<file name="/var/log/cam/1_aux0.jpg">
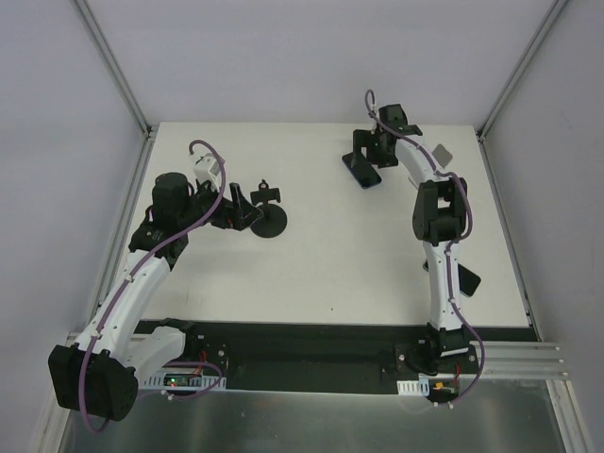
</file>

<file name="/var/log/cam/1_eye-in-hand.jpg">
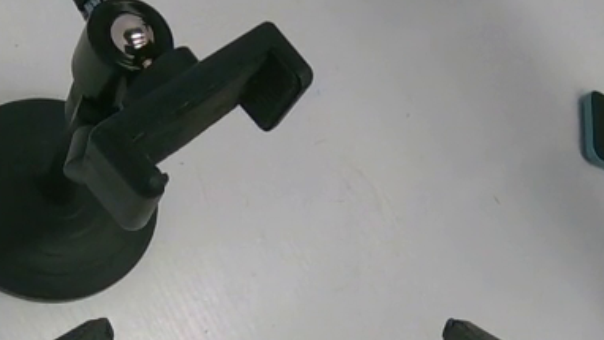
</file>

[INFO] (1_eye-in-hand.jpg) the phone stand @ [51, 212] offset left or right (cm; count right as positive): -11.9
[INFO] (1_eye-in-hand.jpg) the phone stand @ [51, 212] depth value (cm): 32.2
